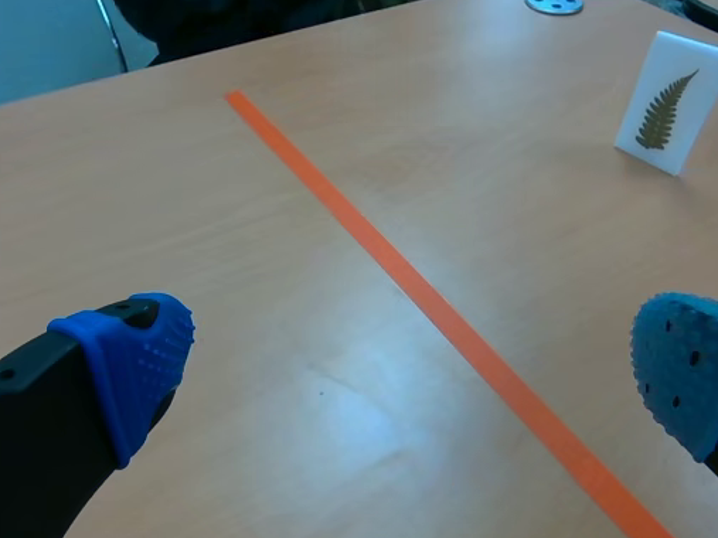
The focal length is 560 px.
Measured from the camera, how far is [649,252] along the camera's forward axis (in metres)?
0.410

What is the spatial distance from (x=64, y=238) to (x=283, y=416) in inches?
8.91

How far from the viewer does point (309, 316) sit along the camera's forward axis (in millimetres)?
368

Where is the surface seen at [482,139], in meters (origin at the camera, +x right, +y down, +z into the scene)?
(0.111, -0.116, 0.505)

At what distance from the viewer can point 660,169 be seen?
18.79 inches

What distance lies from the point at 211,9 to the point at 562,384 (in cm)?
72.2

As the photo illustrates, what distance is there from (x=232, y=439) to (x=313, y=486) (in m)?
0.054

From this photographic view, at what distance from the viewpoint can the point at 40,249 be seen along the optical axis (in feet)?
1.333

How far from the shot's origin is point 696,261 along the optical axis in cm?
40.5

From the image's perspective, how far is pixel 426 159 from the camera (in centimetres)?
48.4

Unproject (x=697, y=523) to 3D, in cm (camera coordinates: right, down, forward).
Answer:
(17.5, 13.2, 27.7)

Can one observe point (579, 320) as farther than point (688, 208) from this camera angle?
No

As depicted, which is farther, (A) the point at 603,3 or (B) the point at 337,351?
(A) the point at 603,3

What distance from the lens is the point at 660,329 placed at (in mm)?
93

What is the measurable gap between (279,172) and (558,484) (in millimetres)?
317

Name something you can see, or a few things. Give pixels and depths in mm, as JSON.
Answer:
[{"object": "small white card", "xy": [674, 101], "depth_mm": 438}, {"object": "small grey disc", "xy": [555, 2], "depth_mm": 700}]

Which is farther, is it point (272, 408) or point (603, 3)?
point (603, 3)

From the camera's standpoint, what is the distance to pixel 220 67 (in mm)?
584
